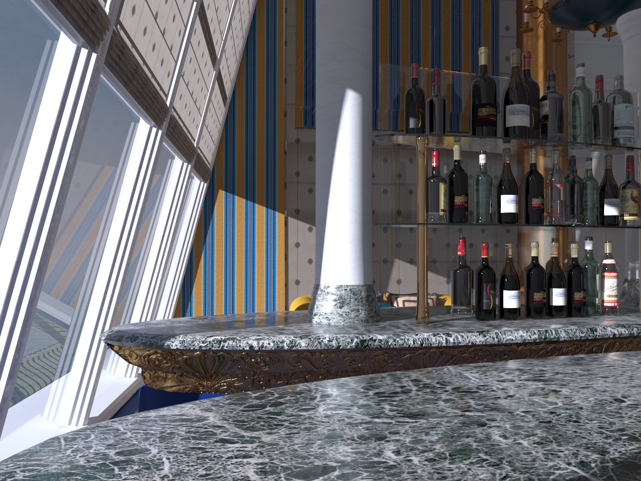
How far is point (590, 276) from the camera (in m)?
1.86
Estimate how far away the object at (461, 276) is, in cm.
171.7
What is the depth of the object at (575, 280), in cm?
185.4
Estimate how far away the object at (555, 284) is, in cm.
182.4
